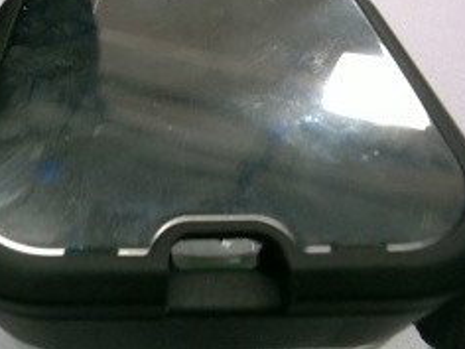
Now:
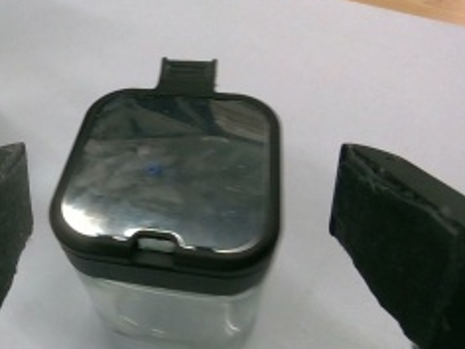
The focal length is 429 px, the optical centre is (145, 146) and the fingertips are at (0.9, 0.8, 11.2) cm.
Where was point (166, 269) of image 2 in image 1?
[261, 312]
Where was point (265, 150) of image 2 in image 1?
[377, 41]
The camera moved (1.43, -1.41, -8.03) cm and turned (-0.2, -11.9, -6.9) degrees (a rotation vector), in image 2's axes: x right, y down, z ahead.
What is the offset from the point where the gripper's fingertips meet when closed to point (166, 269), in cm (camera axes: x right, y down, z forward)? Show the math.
Match in image 1: (261, 312)
Lens distortion: small
Without the rotation = (261, 312) rotated by (0.2, 11.9, 6.9) degrees = (340, 342)
Disparity in x = 340 - 166 = 174 px
Pixels from centre = 340 - 145 = 195 px
Depth = (focal length × move right - pixels from centre × move ahead) / disparity = (429 × 1.43 - 195 × (-8.03)) / 174 = (613.47 - (-1565.85)) / 174 = 2179.32 / 174 = 12.5 cm
Right of the camera = (x - centre x) × depth / focal length = (166 - 145) × 12.5 / 429 = 0.6 cm
Down from the camera = (y - centre y) × depth / focal length = (269 - 146) × 12.5 / 429 = 3.6 cm
Offset = (right, down, depth) - fingertips = (0.6, 3.6, 12.5) - (0.9, 0.8, 11.2) = (-0.3, 2.8, 1.3) cm
If I closed now, would that point be between the fingertips? no
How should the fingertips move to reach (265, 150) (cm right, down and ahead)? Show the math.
Match in image 1: (377, 41)
Lens distortion: small
Without the rotation = (377, 41) rotated by (0.2, 11.9, 6.9) degrees = (523, 62)
Disparity in x = 523 - 265 = 258 px
Pixels from centre = 523 - 145 = 378 px
Depth = (focal length × move right - pixels from centre × move ahead) / disparity = (429 × 1.43 - 378 × (-8.03)) / 258 = (613.47 - (-3035.34)) / 258 = 3648.81 / 258 = 14.1 cm
Right of the camera = (x - centre x) × depth / focal length = (265 - 145) × 14.1 / 429 = 3.9 cm
Down from the camera = (y - centre y) × depth / focal length = (150 - 146) × 14.1 / 429 = 0.1 cm
Offset = (right, down, depth) - fingertips = (3.9, 0.1, 14.1) - (0.9, 0.8, 11.2) = (3.0, -0.7, 2.9) cm
If I closed now, would that point be between the fingertips? no
